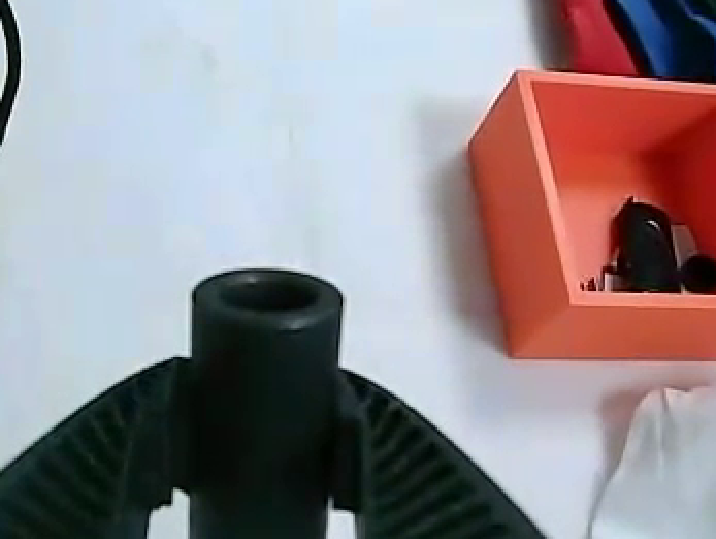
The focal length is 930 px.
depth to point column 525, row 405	35.7 centimeters
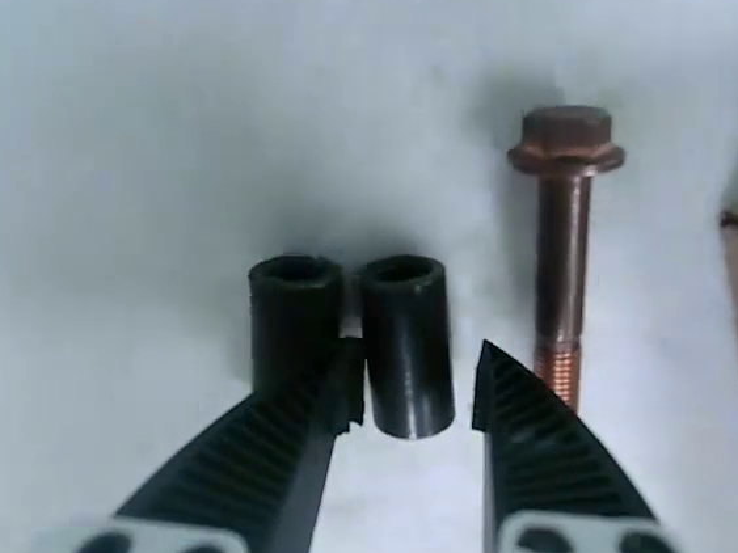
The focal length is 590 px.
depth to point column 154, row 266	12.7 centimeters
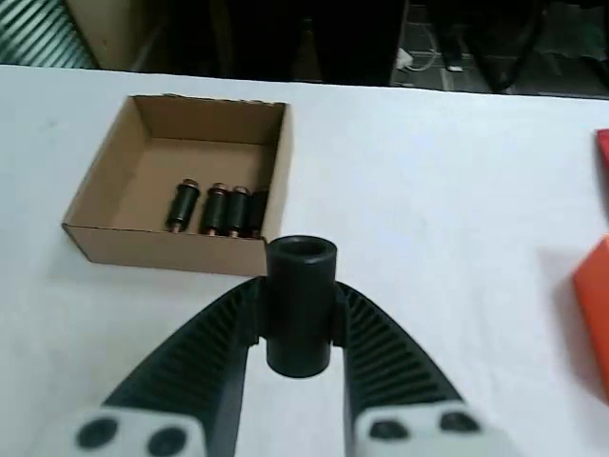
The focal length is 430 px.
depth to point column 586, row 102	46.3 centimeters
